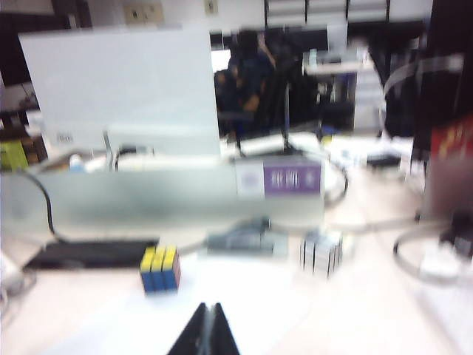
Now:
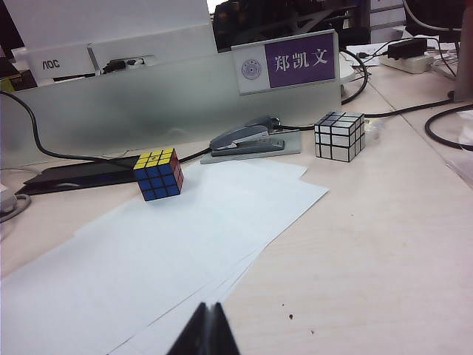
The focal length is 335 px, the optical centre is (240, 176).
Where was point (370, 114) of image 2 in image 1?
[348, 223]
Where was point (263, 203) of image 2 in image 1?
[252, 312]
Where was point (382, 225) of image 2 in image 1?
[352, 352]
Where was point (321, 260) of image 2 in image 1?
out of view
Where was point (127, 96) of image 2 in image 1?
[137, 186]
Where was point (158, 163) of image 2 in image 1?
[162, 265]
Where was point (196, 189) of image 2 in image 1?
[193, 287]
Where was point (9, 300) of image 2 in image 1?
out of view
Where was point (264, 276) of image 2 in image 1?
out of view
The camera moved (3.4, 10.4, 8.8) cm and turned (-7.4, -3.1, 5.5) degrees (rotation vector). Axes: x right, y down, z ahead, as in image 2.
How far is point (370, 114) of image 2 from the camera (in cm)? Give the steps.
In image 1: (348, 223)
Lens distortion: small
Without the rotation = (348, 223) rotated by (7.4, 3.1, -5.5) degrees = (369, 168)
Disparity in y = 168 - 114 = 54 px
Pixels from centre = 168 - 176 = -8 px
Depth = (focal length * move down - pixels from centre * move ahead) / disparity = (335 * 10.4 - (-8) * 8.8) / 54 = (3484 - (-70.4)) / 54 = 3554.4 / 54 = 65.8 cm
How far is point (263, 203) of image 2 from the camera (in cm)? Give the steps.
In image 1: (252, 312)
Lens distortion: small
Without the rotation = (252, 312) rotated by (7.4, 3.1, -5.5) degrees = (280, 262)
Disparity in y = 262 - 203 = 59 px
Pixels from centre = 262 - 176 = 86 px
Depth = (focal length * move down - pixels from centre * move ahead) / disparity = (335 * 10.4 - 86 * 8.8) / 59 = (3484 - 756.8) / 59 = 2727.2 / 59 = 46.2 cm
